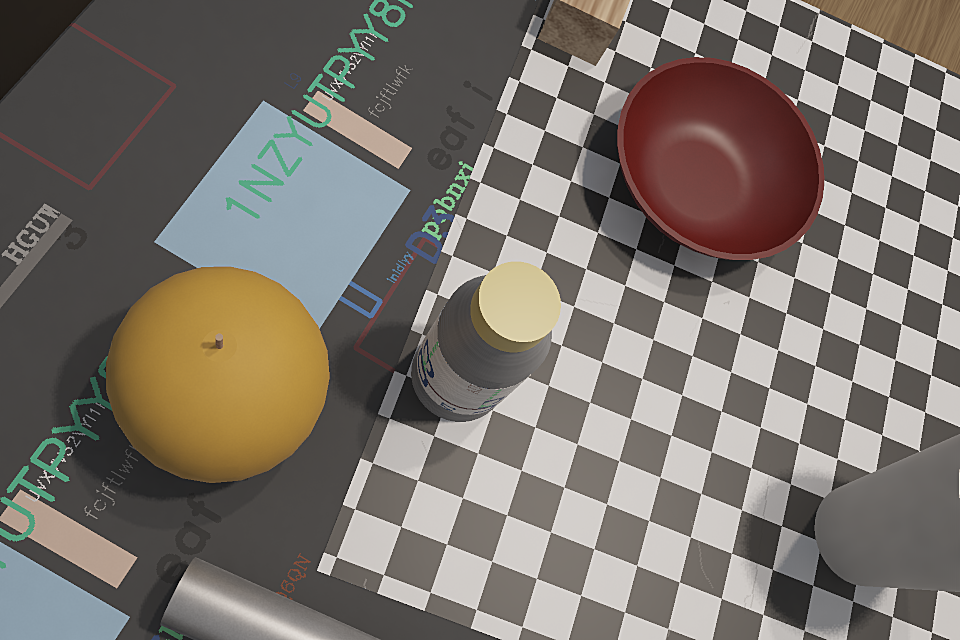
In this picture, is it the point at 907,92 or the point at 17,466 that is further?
the point at 907,92

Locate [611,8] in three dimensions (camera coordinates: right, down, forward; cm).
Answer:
(6.4, -15.2, 47.6)

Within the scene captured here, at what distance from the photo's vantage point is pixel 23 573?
0.369 metres

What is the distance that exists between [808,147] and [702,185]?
55 millimetres

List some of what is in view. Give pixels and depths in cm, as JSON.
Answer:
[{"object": "bowl", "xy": [720, 159], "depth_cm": 49.9}]

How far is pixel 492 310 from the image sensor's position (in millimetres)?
338

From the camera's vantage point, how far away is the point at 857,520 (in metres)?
0.415

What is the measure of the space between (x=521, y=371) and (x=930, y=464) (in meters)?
0.162

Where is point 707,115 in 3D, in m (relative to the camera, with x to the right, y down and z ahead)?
(0.117, -0.105, 0.500)

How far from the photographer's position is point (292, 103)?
0.457 meters

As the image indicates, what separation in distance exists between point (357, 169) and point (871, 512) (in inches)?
10.67

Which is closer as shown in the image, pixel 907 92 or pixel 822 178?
pixel 822 178

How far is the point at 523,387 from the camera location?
439 millimetres

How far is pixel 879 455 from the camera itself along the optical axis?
472 mm

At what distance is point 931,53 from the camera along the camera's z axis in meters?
1.397

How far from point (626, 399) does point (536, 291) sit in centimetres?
12.5

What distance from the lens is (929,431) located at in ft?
1.584

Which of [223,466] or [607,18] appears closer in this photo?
[223,466]
